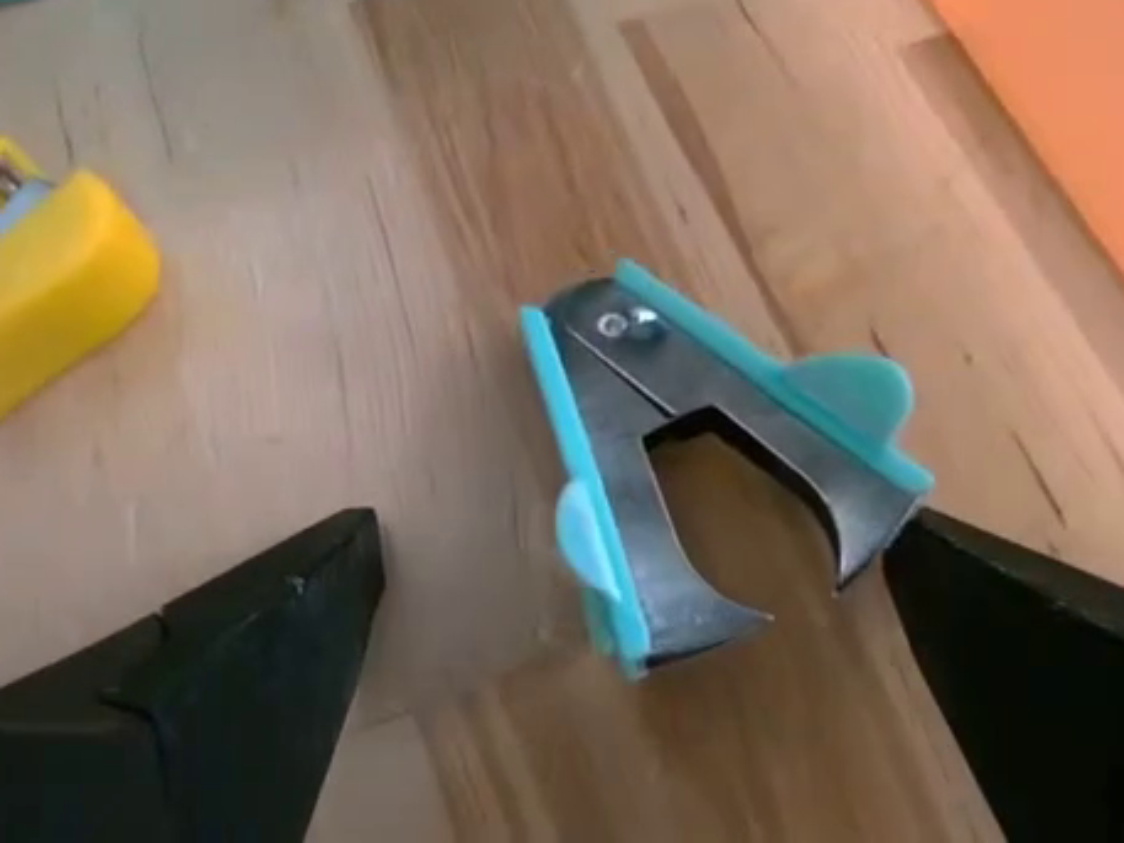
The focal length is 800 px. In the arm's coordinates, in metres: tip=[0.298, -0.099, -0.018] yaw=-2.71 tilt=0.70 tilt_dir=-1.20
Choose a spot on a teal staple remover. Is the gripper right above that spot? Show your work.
Teal staple remover: at (625, 431)
Where the gripper would land: (646, 537)
Gap right in the image ≈ -0.004 m
Gap up in the image ≈ 0.011 m
Image right, in the arm's axes = (cos(yaw), sin(yaw)) = (cos(-2.71), sin(-2.71)) = (-0.908, -0.418)
Image up, in the arm's axes = (-sin(yaw), cos(yaw)) = (0.418, -0.908)
Move = gap right * image right + gap up * image up = -0.004 * (-0.908, -0.418) + 0.011 * (0.418, -0.908) = (0.008, -0.008) m
Goal = tip + move = (0.298, -0.099) + (0.008, -0.008) = (0.306, -0.107) m
Distance to move = sqrt(0.008^2 + (-0.008)^2) = 0.011 m
Lined up (within 0.02 m)? 0.011 < 0.02, so yes
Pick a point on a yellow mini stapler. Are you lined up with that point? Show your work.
Yellow mini stapler: at (3, 278)
Where the gripper would land: (646, 537)
Gap right in the image ≈ -0.082 m
Gap up in the image ≈ 0.029 m
Image right, in the arm's axes = (cos(yaw), sin(yaw)) = (cos(-2.71), sin(-2.71)) = (-0.908, -0.418)
Image up, in the arm's axes = (-sin(yaw), cos(yaw)) = (0.418, -0.908)
Move = gap right * image right + gap up * image up = -0.082 * (-0.908, -0.418) + 0.029 * (0.418, -0.908) = (0.087, 0.008) m
Goal = tip + move = (0.298, -0.099) + (0.087, 0.008) = (0.385, -0.091) m
Distance to move = sqrt(0.087^2 + 0.008^2) = 0.087 m
Lined up (within 0.02 m)? 0.087 >= 0.02, so no
